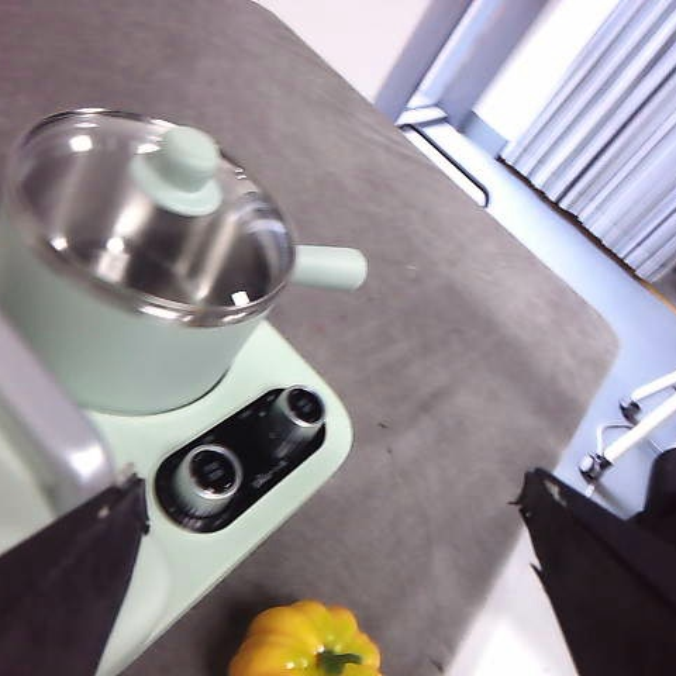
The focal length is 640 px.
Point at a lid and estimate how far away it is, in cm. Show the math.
Position in the image: (130, 200)
Edge pixels: (7, 173), (294, 257)
Apparent span = √((294 - 7)² + (257 - 173)²) = 299 px
Actual span ≈ 15.7 cm
Depth = focal length × actual span / apparent span = 640 × 15.7 / 299 = 33.6 cm
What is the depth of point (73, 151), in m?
0.353
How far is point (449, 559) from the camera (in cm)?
48.9
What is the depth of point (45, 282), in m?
0.303
